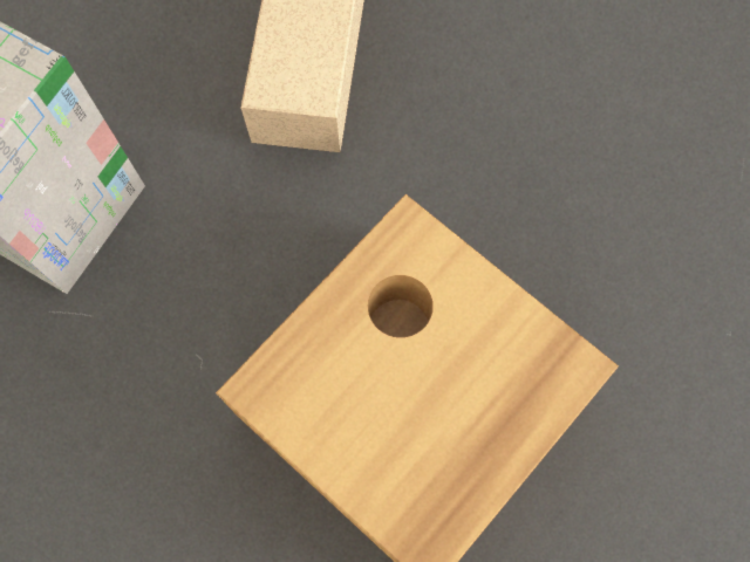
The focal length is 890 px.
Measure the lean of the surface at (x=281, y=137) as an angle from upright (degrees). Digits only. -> 0
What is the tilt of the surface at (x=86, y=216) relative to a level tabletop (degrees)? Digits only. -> 90
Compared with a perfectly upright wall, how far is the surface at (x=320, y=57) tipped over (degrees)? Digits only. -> 90
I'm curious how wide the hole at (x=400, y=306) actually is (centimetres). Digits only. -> 2.2
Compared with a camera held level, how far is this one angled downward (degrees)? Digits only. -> 72
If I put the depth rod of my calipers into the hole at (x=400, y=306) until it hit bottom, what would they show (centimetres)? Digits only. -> 2.9
